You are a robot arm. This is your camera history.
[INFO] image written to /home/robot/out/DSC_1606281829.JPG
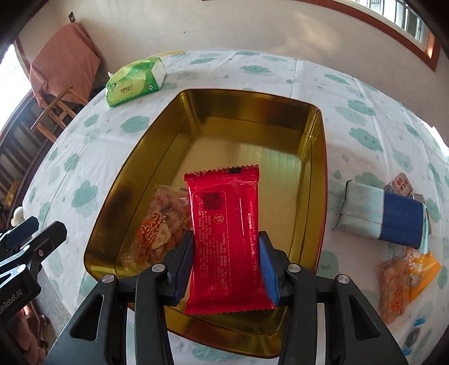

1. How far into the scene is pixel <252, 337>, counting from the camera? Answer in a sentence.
The camera sees pixel <252, 337> at a depth of 10.7 cm.
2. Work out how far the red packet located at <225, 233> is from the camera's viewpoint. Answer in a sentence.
Relative to the camera, the red packet located at <225, 233> sits at a depth of 11.1 cm.
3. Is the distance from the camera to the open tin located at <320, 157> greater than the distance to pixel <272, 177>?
No.
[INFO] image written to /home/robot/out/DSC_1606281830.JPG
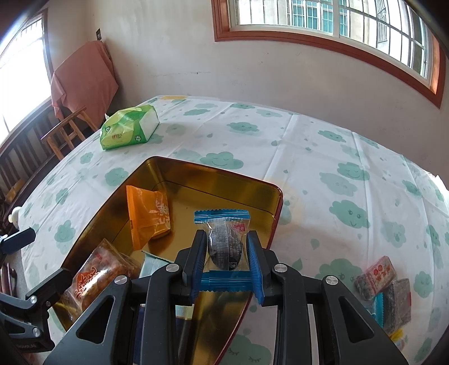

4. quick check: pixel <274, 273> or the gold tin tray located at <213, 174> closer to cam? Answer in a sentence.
When pixel <274, 273> and the gold tin tray located at <213, 174> are compared by distance to the camera, the closer is pixel <274, 273>.
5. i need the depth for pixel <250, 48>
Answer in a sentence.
From where the picture was taken, pixel <250, 48> is about 79.1 cm away.
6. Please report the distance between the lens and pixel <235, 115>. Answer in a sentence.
The picture puts pixel <235, 115> at a depth of 38.8 cm.
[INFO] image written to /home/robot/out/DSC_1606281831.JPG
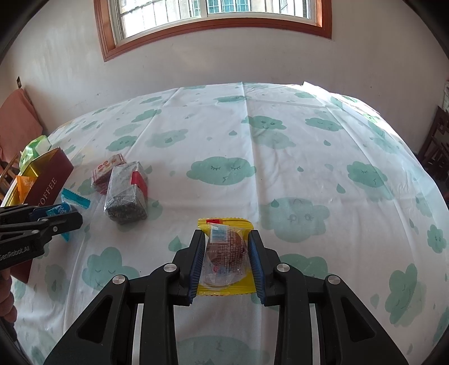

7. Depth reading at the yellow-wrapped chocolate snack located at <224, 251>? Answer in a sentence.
The yellow-wrapped chocolate snack located at <224, 251> lies at roughly 10.4 cm from the camera.
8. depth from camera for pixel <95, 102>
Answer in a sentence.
Pixel <95, 102> is at a depth of 102.1 cm.
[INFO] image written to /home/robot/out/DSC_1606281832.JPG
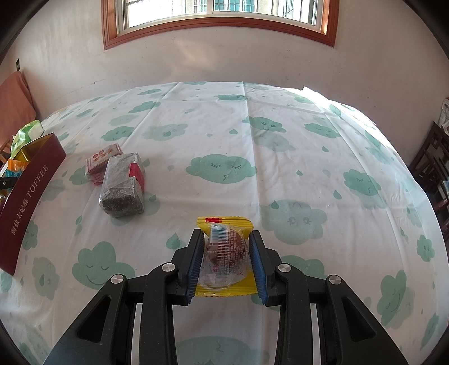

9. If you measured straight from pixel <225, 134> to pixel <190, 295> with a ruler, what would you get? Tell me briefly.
Straight-line distance, pixel <225, 134> to pixel <190, 295>: 19.9 cm.
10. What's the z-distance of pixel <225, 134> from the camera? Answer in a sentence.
Pixel <225, 134> has a depth from the camera of 22.3 cm.
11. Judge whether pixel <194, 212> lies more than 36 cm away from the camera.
No.
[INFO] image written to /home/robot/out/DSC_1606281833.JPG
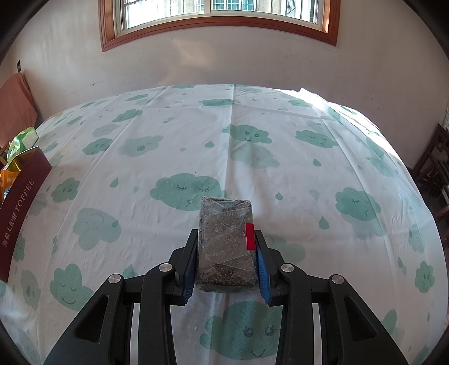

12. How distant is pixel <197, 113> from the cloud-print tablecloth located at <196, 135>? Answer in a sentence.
In the real scene, the cloud-print tablecloth located at <196, 135> and pixel <197, 113> are separated by 6.8 cm, point to point.
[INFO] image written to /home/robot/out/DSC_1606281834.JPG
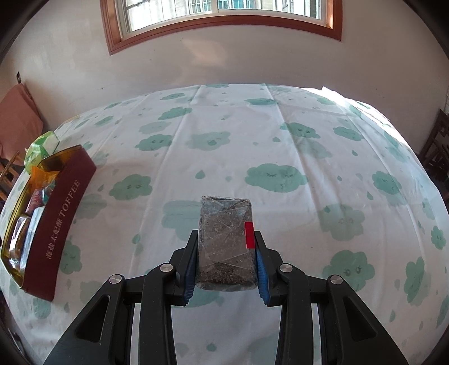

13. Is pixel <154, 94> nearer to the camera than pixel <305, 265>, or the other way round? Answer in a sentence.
In the comparison between pixel <305, 265> and pixel <154, 94>, the closer to the camera is pixel <305, 265>.
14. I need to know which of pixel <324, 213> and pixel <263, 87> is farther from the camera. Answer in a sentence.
Of pixel <324, 213> and pixel <263, 87>, the one farther from the camera is pixel <263, 87>.
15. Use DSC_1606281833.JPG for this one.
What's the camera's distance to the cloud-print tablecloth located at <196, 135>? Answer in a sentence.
The estimated depth of the cloud-print tablecloth located at <196, 135> from the camera is 22.0 cm.
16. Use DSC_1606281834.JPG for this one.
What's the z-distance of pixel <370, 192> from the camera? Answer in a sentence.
Looking through the camera, pixel <370, 192> is about 16.6 cm away.
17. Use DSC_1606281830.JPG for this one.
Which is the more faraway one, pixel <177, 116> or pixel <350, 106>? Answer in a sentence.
Out of pixel <177, 116> and pixel <350, 106>, the one further from the camera is pixel <350, 106>.
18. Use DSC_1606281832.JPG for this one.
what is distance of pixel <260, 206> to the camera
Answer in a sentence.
The range from the camera to pixel <260, 206> is 15.0 cm.
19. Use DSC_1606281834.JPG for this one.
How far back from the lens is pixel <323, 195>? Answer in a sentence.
The picture puts pixel <323, 195> at a depth of 17.0 cm.
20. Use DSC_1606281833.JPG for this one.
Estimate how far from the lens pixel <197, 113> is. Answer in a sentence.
In camera coordinates, pixel <197, 113> has a depth of 26.2 cm.
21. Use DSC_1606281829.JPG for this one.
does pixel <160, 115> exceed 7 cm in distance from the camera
Yes.
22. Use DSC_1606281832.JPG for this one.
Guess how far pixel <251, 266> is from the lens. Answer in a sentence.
The camera is separated from pixel <251, 266> by 9.7 cm.
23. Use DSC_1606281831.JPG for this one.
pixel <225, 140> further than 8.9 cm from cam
Yes.
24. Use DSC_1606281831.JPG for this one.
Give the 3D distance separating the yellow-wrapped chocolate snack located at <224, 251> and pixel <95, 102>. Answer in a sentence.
The real-world distance between the yellow-wrapped chocolate snack located at <224, 251> and pixel <95, 102> is approximately 164.0 cm.
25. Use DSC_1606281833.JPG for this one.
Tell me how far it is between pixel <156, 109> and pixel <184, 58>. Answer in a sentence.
The 3D distance between pixel <156, 109> and pixel <184, 58> comes to 83.7 cm.
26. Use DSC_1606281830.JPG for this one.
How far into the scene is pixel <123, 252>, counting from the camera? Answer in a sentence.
Pixel <123, 252> is at a depth of 17.4 cm.
